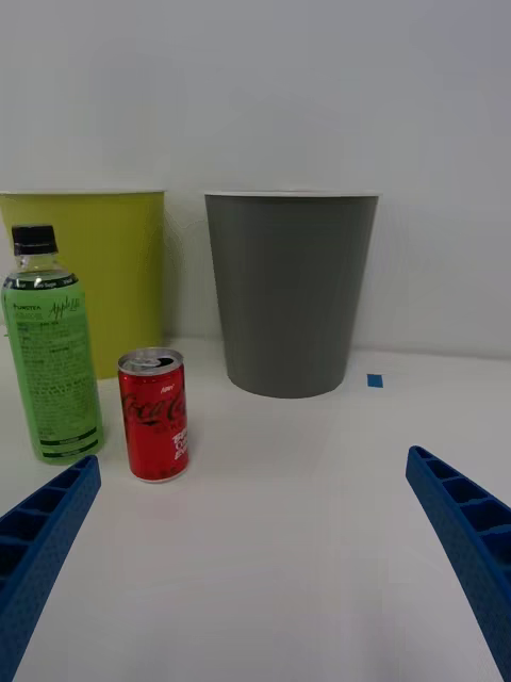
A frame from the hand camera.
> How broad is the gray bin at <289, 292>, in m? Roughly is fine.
~0.17 m.
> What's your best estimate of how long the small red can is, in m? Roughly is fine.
~0.11 m.
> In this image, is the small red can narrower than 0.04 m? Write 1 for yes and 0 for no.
0
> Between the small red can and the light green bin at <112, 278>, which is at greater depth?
The light green bin.
